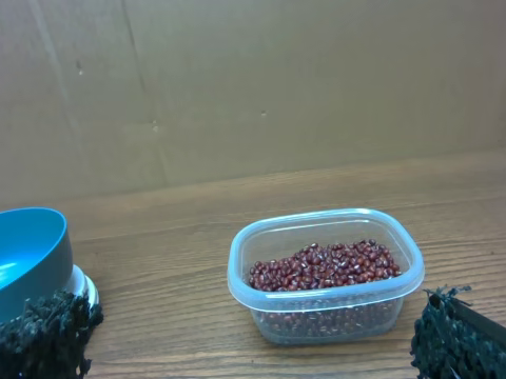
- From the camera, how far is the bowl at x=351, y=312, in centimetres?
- 26.3 cm
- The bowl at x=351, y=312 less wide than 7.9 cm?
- no
